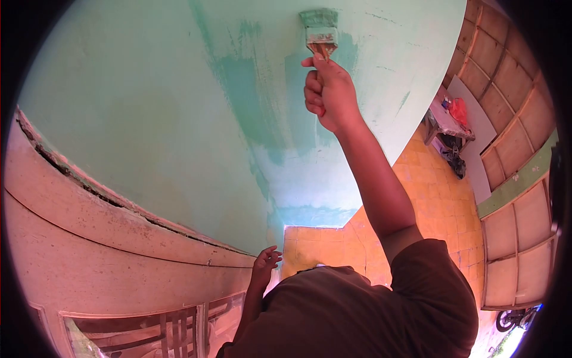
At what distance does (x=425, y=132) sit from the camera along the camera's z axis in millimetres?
1723

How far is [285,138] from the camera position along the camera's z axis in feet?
1.74

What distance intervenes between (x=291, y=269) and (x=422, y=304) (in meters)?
1.36

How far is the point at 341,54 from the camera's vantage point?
27.0 cm

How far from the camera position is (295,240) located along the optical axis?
1497 mm

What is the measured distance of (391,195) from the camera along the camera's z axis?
260mm

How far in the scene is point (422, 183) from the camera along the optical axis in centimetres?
159.6

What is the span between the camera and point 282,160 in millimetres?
645

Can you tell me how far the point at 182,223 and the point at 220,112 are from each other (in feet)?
0.83

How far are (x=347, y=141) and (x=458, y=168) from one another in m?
2.40

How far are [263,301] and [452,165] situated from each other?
96.57 inches

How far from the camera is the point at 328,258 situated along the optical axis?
1.42 metres

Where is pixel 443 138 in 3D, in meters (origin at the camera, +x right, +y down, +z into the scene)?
(2.435, -0.756, 1.931)

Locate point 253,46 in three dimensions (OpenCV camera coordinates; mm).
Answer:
(-60, -271, 269)

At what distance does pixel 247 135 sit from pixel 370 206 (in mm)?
396

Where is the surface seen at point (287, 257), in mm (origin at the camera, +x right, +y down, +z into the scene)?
(30, 573, 1434)

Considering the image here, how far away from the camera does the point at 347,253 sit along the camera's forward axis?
1416 mm
